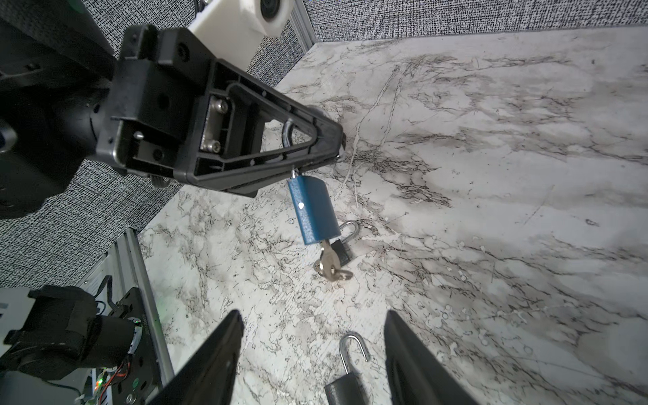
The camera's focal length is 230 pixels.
<question>Sorting the dark padlock near 343,391 and the blue padlock near 311,200 by pixel row counted from the top, largest first, which ends up first in the list: the dark padlock near 343,391 or the blue padlock near 311,200?
A) the dark padlock
B) the blue padlock</question>
<answer>A</answer>
<question>Trimming the picture strip by strip from its bottom, does the dark padlock near 343,391 survive longer than the blue padlock near 311,200?
A) yes
B) no</question>
<answer>B</answer>
<question>If you moved straight from the lens to each object at the same pace, which trip, to the dark padlock near 343,391 or the blue padlock near 311,200, would be slower?
A) the dark padlock
B) the blue padlock</question>
<answer>A</answer>
<question>Would an on-camera flash light the dark padlock near 343,391 less strongly than the blue padlock near 311,200?
A) no
B) yes</question>
<answer>B</answer>
